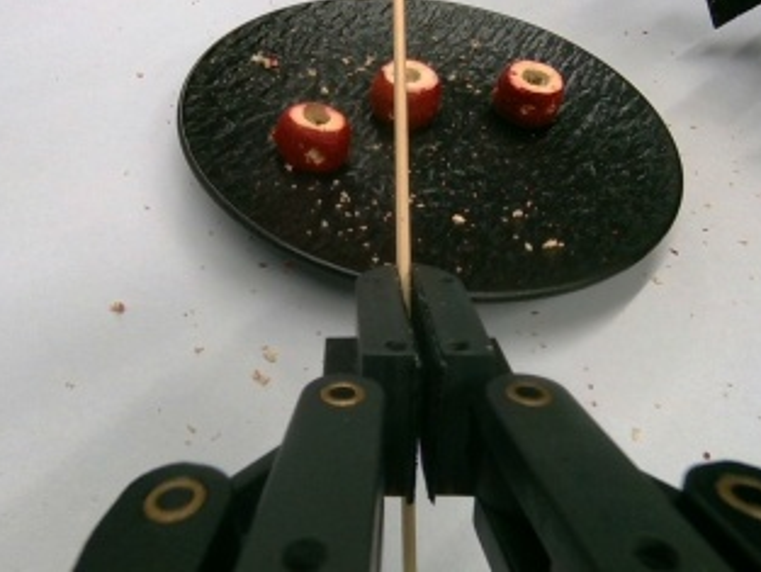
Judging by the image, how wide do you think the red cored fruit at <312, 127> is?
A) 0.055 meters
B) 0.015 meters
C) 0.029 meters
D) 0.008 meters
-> C) 0.029 meters
